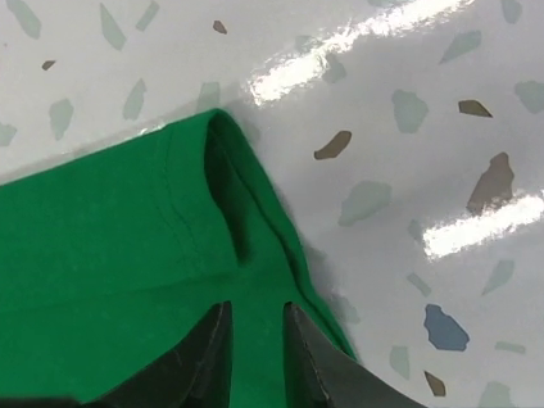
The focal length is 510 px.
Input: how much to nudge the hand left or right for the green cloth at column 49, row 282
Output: 8.6 centimeters to the left, roughly.
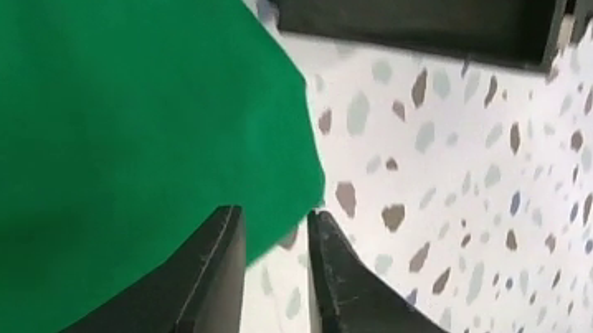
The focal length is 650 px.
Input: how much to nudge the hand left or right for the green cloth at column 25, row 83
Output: 7.2 centimeters to the left, roughly.
